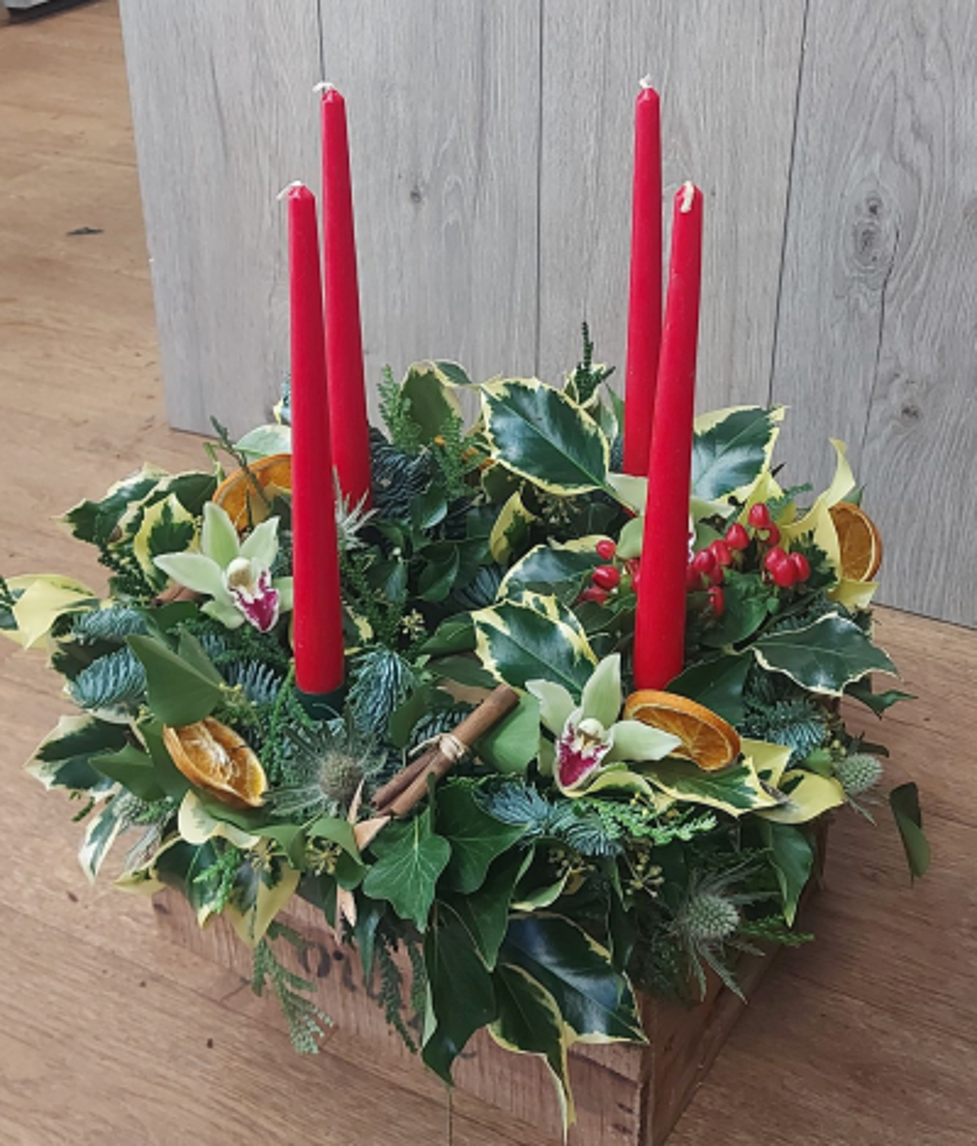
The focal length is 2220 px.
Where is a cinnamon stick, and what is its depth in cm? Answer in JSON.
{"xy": [445, 761], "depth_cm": 99.6}
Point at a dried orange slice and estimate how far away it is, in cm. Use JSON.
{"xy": [687, 726], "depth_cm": 100.4}
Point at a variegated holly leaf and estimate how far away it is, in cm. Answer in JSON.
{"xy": [533, 1027], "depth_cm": 101.8}
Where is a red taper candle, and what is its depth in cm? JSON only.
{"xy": [311, 463], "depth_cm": 97.3}
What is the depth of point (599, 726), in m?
1.001
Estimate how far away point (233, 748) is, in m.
1.032
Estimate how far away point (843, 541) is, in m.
1.157
